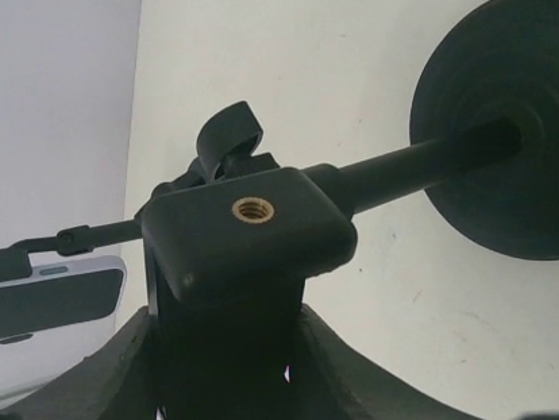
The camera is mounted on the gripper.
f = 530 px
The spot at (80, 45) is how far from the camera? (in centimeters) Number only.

56

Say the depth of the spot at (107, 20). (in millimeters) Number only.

560

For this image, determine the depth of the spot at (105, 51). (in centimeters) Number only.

58

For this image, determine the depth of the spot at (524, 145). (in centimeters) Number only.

22

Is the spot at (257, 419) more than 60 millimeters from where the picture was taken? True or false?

true

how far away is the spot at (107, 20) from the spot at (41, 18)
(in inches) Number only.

3

